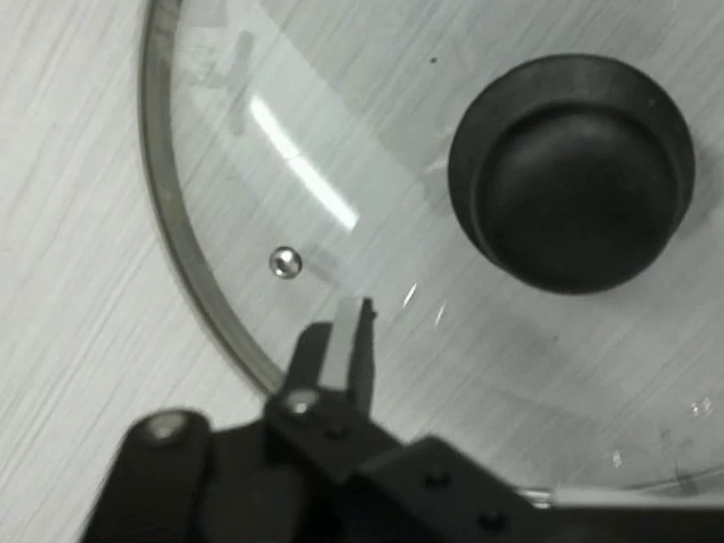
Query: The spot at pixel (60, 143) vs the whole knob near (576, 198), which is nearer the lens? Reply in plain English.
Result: Of the spot at pixel (60, 143) and the whole knob near (576, 198), the lower depth value goes to the whole knob near (576, 198).
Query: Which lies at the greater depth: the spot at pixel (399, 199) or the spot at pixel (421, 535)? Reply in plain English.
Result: As for the spot at pixel (399, 199) and the spot at pixel (421, 535), the farther away is the spot at pixel (399, 199).
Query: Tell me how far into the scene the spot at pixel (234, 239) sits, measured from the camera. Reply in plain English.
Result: The depth of the spot at pixel (234, 239) is 272 millimetres.
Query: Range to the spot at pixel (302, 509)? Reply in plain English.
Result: The range from the camera to the spot at pixel (302, 509) is 118 millimetres.
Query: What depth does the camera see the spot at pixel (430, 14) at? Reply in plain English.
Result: The estimated depth of the spot at pixel (430, 14) from the camera is 228 millimetres.
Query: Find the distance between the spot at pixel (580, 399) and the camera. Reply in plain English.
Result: The spot at pixel (580, 399) appears at a camera distance of 272 millimetres.
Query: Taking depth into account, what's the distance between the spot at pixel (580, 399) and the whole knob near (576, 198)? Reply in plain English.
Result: A straight line from the spot at pixel (580, 399) to the whole knob near (576, 198) would be 119 millimetres long.
